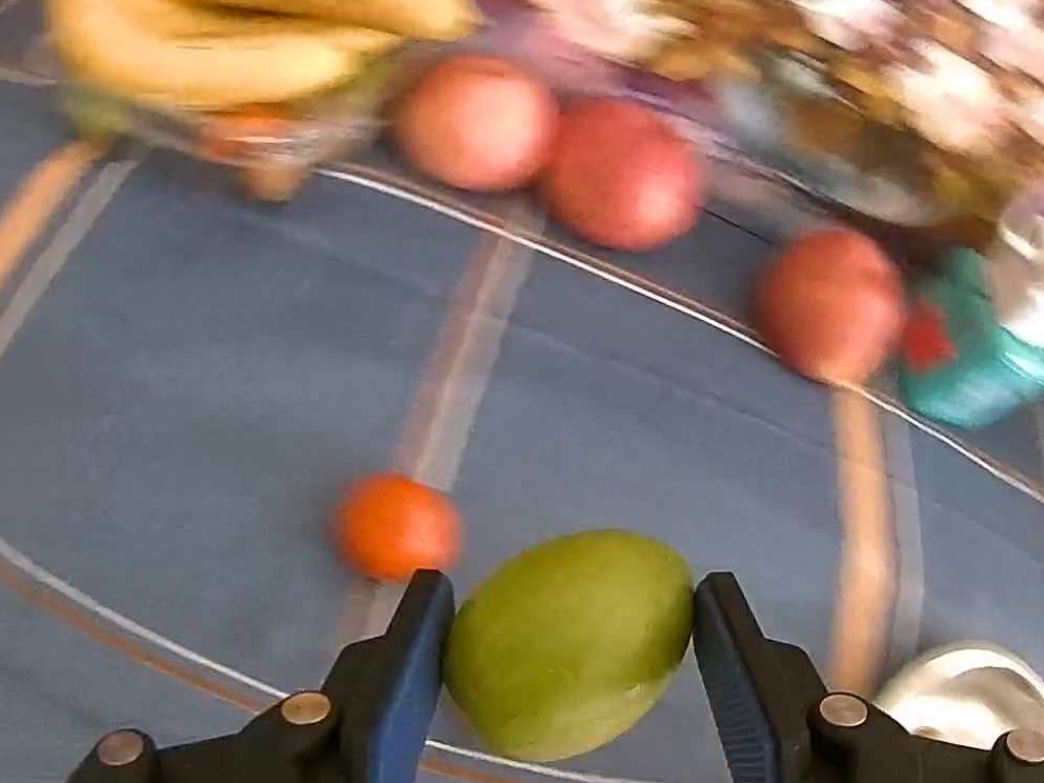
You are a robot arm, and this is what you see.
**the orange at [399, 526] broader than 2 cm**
Yep.

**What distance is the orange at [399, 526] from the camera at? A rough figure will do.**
20 cm.

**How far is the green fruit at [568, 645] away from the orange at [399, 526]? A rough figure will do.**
11 cm.

